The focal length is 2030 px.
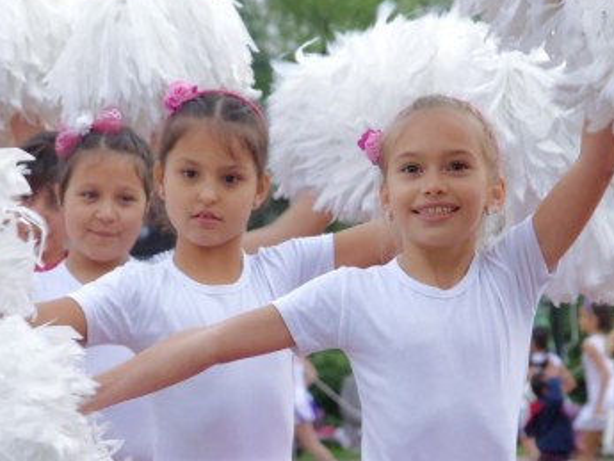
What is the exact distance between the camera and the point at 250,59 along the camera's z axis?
5.59m

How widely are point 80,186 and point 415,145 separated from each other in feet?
4.23

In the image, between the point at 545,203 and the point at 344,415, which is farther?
the point at 344,415

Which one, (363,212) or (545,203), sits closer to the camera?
(545,203)

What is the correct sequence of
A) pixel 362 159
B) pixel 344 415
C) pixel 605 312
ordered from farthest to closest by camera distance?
pixel 344 415 → pixel 605 312 → pixel 362 159

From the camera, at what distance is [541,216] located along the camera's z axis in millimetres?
3924

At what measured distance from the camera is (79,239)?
497 centimetres

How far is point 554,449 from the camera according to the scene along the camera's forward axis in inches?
474

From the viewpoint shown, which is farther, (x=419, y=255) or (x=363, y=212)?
(x=363, y=212)

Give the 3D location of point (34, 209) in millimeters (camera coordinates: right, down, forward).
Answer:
(-724, -57, 5404)

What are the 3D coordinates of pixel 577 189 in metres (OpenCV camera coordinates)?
(0.51, -0.08, 3.83)

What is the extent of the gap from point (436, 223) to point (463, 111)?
10.0 inches

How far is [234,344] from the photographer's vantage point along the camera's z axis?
3795 mm

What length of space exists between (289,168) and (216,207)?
0.76 m

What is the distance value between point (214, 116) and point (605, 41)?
4.03 ft

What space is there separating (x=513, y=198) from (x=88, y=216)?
106 cm

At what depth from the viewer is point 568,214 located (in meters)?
3.87

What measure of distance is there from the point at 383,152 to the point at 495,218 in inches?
10.3

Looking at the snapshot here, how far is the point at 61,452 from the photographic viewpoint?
338 centimetres

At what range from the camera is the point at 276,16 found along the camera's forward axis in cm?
3346

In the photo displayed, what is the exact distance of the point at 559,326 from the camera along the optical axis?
23251 millimetres

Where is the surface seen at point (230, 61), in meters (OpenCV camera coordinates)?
(-0.21, -0.46, 5.51)

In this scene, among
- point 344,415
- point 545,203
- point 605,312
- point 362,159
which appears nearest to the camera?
point 545,203
